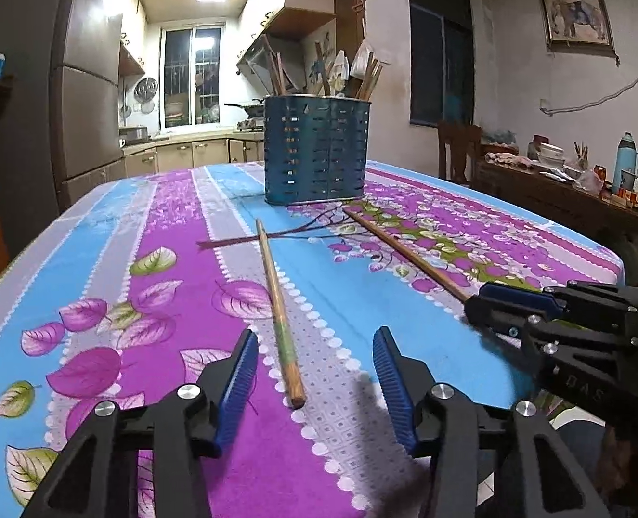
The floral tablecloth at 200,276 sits 204 millimeters from the camera.
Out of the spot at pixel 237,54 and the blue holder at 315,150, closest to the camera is the blue holder at 315,150.
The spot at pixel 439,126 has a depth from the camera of 1815 millimeters.
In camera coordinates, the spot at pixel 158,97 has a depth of 2681 millimeters.
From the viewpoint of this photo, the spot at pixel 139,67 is 2173 millimeters away.
